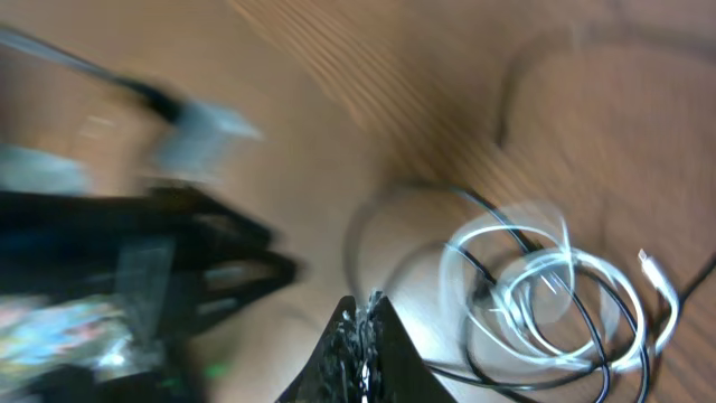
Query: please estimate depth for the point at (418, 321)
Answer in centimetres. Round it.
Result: It's roughly 31 centimeters from the lens.
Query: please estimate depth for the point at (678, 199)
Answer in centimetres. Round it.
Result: It's roughly 24 centimeters from the lens.
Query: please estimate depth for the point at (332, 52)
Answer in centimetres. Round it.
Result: It's roughly 40 centimeters from the lens.
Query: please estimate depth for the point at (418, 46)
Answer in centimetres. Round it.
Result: It's roughly 35 centimeters from the lens.
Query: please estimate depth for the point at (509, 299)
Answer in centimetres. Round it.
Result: It's roughly 28 centimeters from the lens.
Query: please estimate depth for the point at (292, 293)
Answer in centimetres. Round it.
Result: It's roughly 38 centimeters from the lens.
